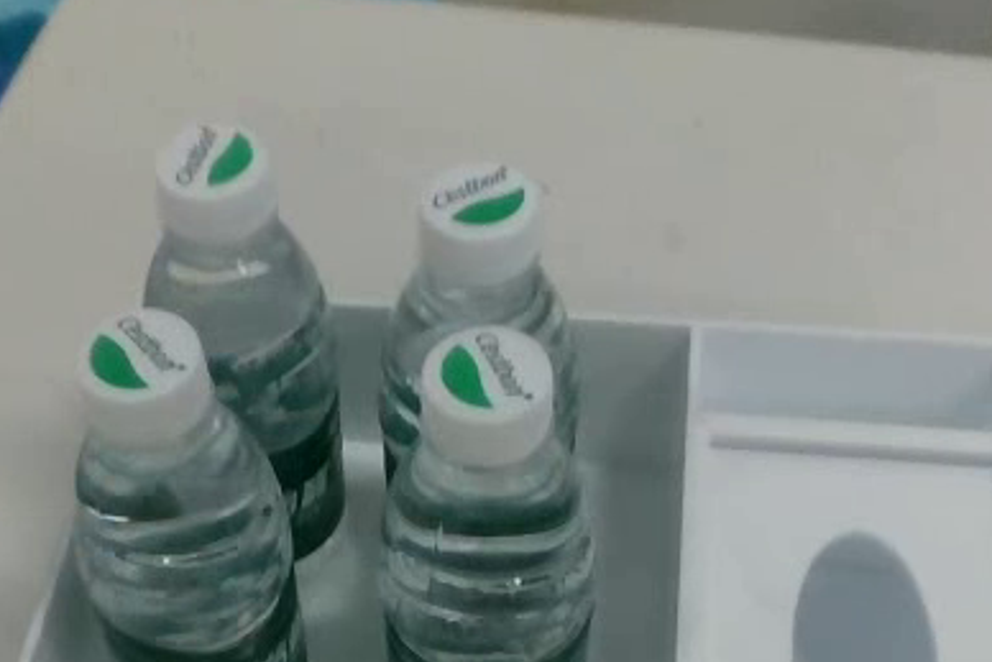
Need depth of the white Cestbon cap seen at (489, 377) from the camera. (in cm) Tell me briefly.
The white Cestbon cap seen at (489, 377) appears at a camera distance of 36.4 centimetres.
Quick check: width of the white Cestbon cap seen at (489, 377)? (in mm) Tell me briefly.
The breadth of the white Cestbon cap seen at (489, 377) is about 30 millimetres.
